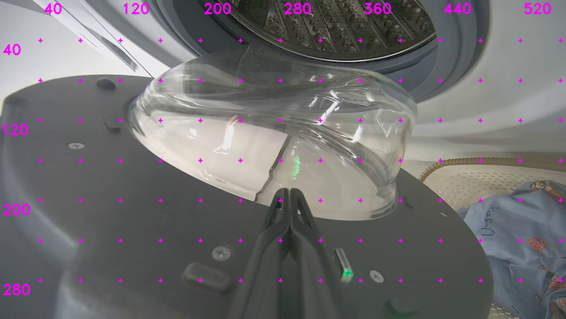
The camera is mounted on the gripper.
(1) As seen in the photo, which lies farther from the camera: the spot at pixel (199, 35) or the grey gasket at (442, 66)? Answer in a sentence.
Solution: When the spot at pixel (199, 35) and the grey gasket at (442, 66) are compared by camera distance, the farther is the spot at pixel (199, 35).
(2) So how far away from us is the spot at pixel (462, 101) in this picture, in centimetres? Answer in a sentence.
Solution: The distance from the camera to the spot at pixel (462, 101) is 22.0cm.
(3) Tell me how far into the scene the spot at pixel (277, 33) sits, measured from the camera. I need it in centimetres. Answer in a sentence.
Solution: From the viewpoint of this photo, the spot at pixel (277, 33) is 39.6cm away.
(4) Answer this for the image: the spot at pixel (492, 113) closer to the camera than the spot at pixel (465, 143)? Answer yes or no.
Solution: Yes
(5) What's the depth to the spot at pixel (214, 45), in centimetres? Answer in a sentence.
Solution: Looking through the camera, the spot at pixel (214, 45) is about 32.5cm away.
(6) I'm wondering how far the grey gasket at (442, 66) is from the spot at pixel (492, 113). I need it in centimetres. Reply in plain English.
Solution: Straight-line distance, the spot at pixel (492, 113) to the grey gasket at (442, 66): 10.9cm.
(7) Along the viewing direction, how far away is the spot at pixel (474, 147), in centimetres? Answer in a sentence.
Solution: The spot at pixel (474, 147) appears at a camera distance of 31.7cm.
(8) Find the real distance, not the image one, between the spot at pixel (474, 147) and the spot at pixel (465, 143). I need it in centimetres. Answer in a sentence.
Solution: Going straight from the spot at pixel (474, 147) to the spot at pixel (465, 143) covers 2.2cm.
